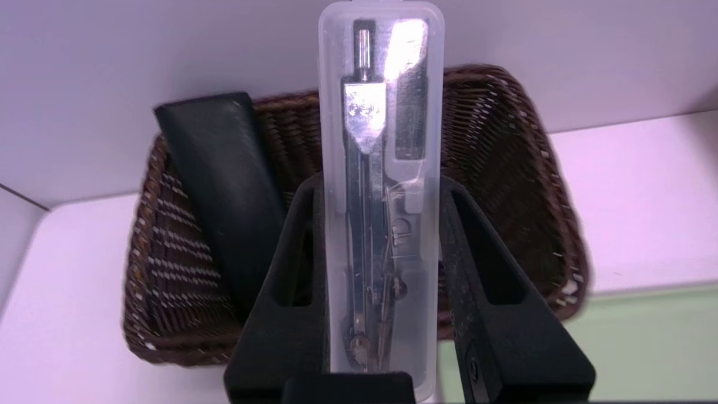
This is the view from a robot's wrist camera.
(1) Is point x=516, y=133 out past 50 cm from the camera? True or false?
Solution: false
